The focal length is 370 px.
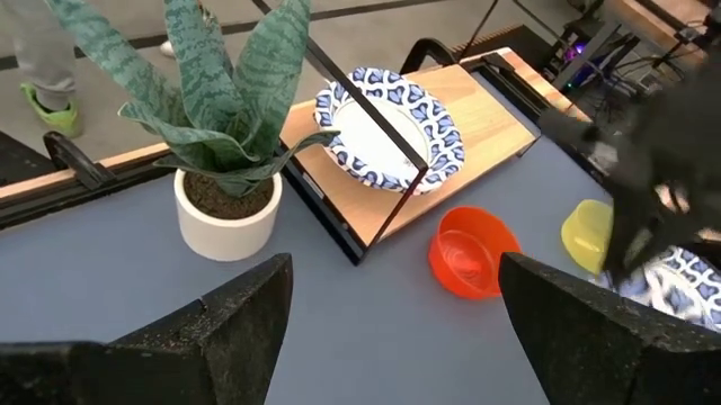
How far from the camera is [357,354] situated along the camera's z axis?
37.7 centimetres

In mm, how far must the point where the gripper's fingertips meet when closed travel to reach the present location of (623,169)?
209

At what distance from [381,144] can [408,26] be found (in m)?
2.553

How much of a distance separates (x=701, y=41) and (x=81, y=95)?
2.931m

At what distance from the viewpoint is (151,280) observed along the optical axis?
351 millimetres

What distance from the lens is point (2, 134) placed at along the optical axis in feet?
2.257

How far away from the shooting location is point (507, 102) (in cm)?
79.2

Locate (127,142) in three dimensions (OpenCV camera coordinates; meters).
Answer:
(-0.890, -0.241, 1.363)

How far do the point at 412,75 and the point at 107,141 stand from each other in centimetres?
124.5

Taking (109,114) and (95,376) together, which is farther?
(109,114)

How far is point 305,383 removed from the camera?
34.5cm

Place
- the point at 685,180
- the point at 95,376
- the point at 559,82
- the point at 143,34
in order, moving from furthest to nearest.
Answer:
the point at 559,82
the point at 143,34
the point at 685,180
the point at 95,376

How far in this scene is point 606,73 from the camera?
9.510 ft

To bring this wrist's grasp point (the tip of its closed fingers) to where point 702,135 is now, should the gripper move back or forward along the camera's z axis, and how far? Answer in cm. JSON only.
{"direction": "forward", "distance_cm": 10.0}

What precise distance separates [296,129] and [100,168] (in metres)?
0.216

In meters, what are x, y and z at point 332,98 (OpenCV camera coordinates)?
(-0.036, -0.125, 0.422)

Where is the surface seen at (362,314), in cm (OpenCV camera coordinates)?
(-0.2, 12.0, 40.4)

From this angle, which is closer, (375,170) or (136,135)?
(375,170)

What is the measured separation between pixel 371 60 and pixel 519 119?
1.625 m

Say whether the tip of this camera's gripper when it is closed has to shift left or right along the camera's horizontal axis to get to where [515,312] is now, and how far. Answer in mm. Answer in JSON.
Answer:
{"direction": "right", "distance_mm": 30}

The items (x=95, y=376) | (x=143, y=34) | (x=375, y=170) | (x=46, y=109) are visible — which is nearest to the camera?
(x=95, y=376)

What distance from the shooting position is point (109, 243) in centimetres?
35.7

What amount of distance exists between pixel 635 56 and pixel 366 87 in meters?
3.293

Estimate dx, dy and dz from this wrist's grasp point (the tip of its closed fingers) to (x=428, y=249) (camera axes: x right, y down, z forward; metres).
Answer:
(0.076, 0.039, 0.378)

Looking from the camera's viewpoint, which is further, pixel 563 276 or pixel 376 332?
pixel 376 332

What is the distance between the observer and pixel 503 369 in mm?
424

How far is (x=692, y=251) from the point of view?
658 millimetres
